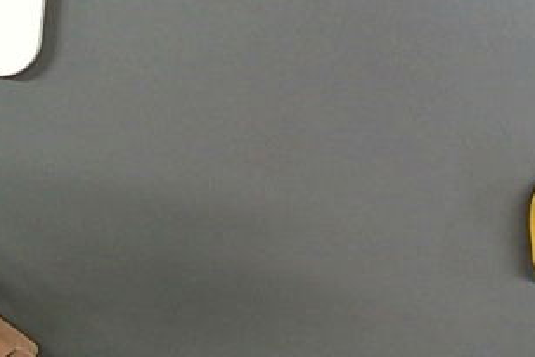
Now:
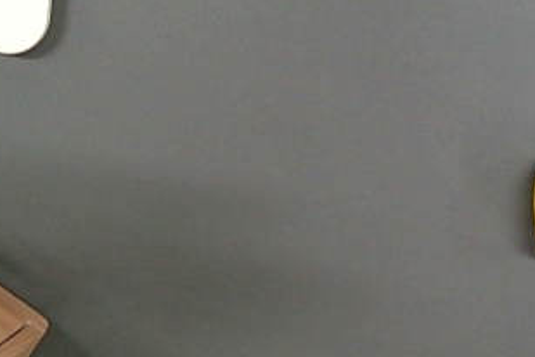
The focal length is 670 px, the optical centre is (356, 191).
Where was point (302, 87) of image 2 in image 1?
[295, 109]
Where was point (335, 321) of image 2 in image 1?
[329, 345]
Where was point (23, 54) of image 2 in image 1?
[14, 76]
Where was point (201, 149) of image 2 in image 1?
[194, 172]
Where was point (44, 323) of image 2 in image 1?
[33, 348]
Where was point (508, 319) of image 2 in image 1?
[504, 343]
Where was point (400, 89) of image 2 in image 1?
[394, 111]
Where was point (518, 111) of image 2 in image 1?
[513, 133]
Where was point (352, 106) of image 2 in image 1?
[346, 128]
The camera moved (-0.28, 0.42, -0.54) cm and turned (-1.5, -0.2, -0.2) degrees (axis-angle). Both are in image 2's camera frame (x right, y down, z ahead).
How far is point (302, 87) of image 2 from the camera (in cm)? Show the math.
Match in image 1: (295, 109)
Lens distortion: small
Corrected for the turn = (295, 109) rotated by (1.5, 0.2, 0.2) degrees = (297, 91)
Disparity in x = 297 - 302 = -5 px, too small to triangulate
Depth by eye ≈ 52.4 cm
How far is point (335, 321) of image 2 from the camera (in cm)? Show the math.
Match in image 1: (329, 345)
Lens distortion: small
Corrected for the turn = (329, 345) rotated by (1.5, 0.2, 0.2) degrees = (331, 327)
Disparity in y = 327 - 321 = 6 px, too small to triangulate
Depth by eye ≈ 56.6 cm
